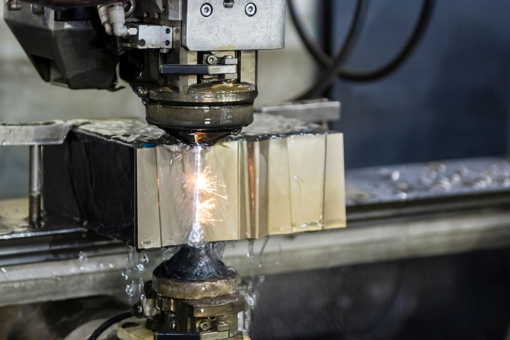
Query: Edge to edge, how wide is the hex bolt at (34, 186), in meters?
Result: 0.010 m
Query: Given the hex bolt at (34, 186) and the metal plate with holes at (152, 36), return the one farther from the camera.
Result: The hex bolt
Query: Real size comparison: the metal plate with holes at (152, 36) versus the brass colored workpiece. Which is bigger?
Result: The brass colored workpiece
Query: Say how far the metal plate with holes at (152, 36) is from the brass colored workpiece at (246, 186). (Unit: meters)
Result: 0.142 m
